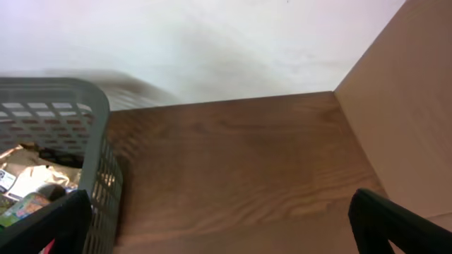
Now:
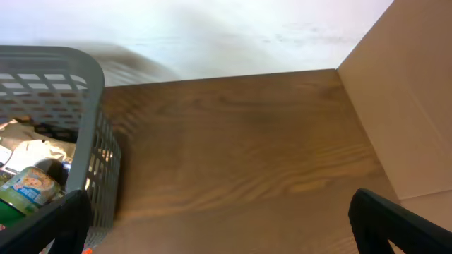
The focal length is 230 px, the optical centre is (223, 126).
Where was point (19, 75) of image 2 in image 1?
[28, 104]
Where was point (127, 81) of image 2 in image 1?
[129, 105]
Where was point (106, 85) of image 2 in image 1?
[110, 110]
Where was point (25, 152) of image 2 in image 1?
[29, 177]
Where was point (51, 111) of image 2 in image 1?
[56, 137]
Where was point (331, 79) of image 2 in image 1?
[329, 101]
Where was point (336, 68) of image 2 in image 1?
[333, 90]
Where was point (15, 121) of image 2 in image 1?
[20, 147]
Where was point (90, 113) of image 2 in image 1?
[95, 141]
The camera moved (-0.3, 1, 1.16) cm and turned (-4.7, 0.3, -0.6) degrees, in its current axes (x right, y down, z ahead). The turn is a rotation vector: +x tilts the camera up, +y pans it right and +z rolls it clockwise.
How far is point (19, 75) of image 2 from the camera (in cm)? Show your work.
Match in image 1: (28, 104)
Lens distortion: small
Corrected for the turn = (28, 104) rotated by (4.7, -0.3, 0.6) degrees = (24, 83)
Disparity in y = 83 − 75 = 8 px, too small to triangulate
Estimated depth ≈ 35.2 cm
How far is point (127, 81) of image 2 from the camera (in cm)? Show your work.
Match in image 1: (129, 105)
Lens distortion: small
Corrected for the turn = (129, 105) rotated by (4.7, -0.3, 0.6) degrees = (127, 85)
Disparity in y = 85 − 81 = 4 px, too small to triangulate
Estimated depth ≈ 62.4 cm
